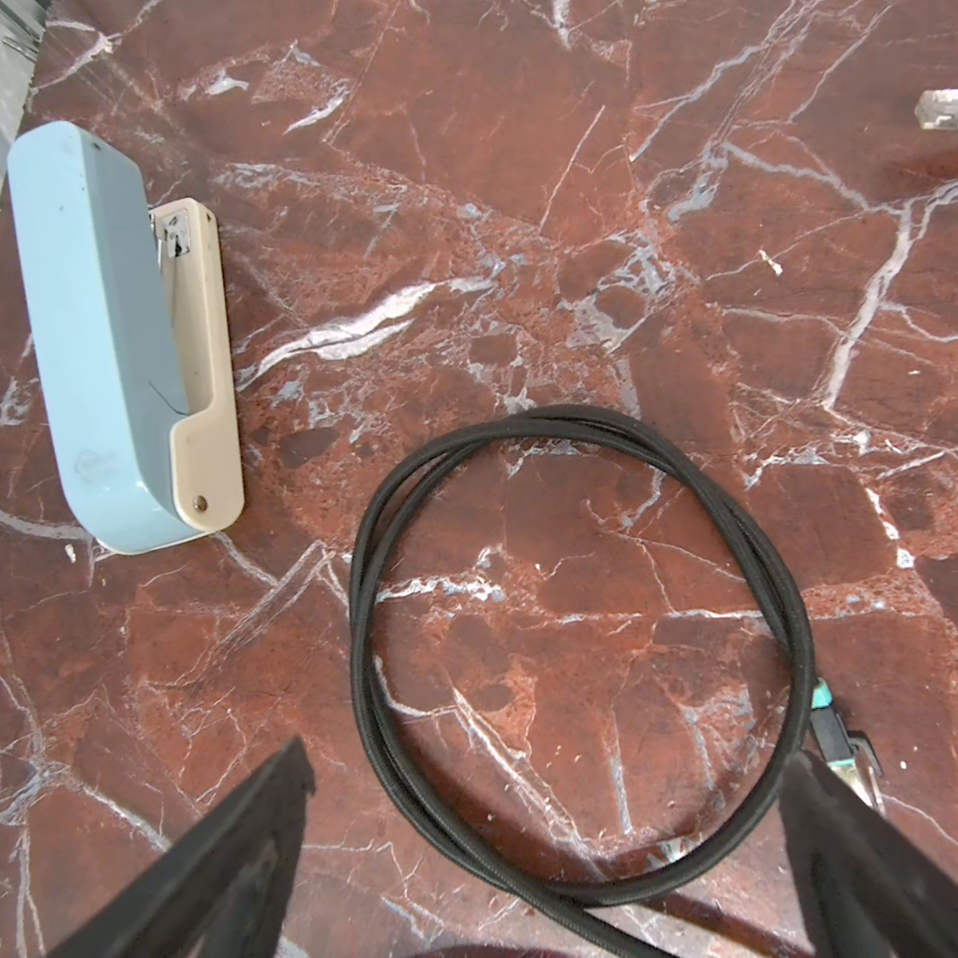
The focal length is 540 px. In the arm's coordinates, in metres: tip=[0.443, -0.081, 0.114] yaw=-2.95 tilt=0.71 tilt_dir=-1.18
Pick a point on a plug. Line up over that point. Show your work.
Plug: pixel (948, 112)
Where the gripper would land: (583, 695)
Gap right in the image ≈ 0.139 m
Gap up in the image ≈ 0.189 m
Image right, in the arm's axes = (cos(yaw), sin(yaw)) = (cos(-2.95), sin(-2.95)) = (-0.982, -0.190)
Image up, in the arm's axes = (-sin(yaw), cos(yaw)) = (0.190, -0.982)
Move = gap right · image right + gap up · image up = 0.139 · (-0.982, -0.190) + 0.189 · (0.190, -0.982) = (-0.101, -0.212) m
Target = tip + move = (0.443, -0.081) + (-0.101, -0.212) = (0.342, -0.293) m
Distance to move = √((-0.101)² + (-0.212)²) = 0.235 m
Lined up already (within 0.02 m)? 0.235 ≥ 0.02, so no
